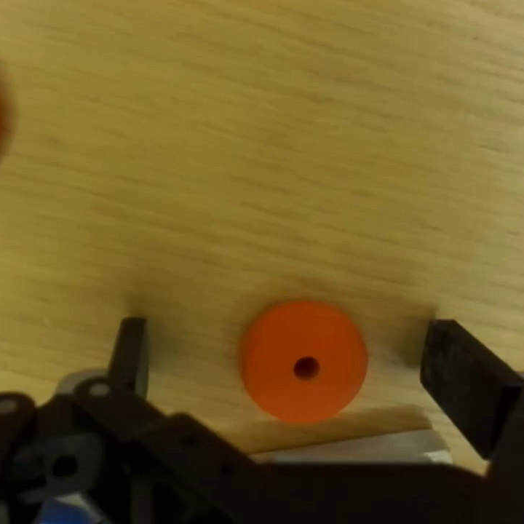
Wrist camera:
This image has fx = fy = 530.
Operator: Tell me how far into the scene the round orange block sits, measured from the camera.
Robot: 6.1 inches
Operator: Jaw opening for the round orange block?
Robot: 1.5 inches
